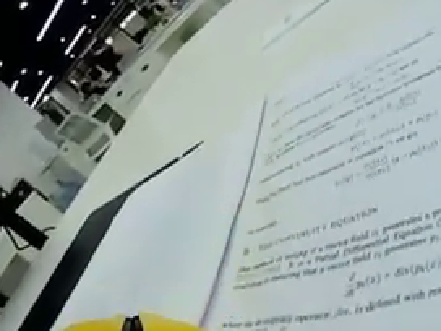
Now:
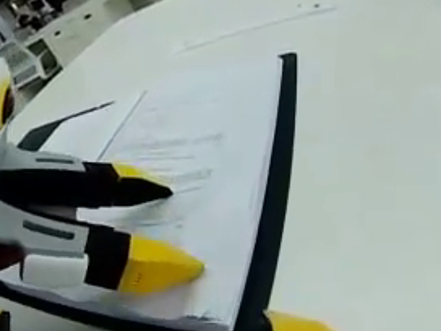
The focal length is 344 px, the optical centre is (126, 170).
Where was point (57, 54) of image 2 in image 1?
[123, 113]
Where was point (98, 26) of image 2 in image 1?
[156, 70]
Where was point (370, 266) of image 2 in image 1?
out of view
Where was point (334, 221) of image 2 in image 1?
out of view
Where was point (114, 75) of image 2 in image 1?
[193, 104]
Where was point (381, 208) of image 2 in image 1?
out of view
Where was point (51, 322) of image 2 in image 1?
out of view
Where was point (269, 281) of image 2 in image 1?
out of view
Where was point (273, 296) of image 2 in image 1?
out of view
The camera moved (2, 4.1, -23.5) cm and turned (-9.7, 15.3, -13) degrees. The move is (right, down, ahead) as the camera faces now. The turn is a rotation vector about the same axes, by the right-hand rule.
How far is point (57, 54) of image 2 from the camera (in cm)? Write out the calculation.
Same point in image 1: (123, 113)
Lens distortion: too large to triangulate
Estimated depth ≈ 294.7 cm
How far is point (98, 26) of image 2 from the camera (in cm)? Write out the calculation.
Same point in image 1: (156, 70)
Lens distortion: too large to triangulate
Estimated depth ≈ 262.3 cm
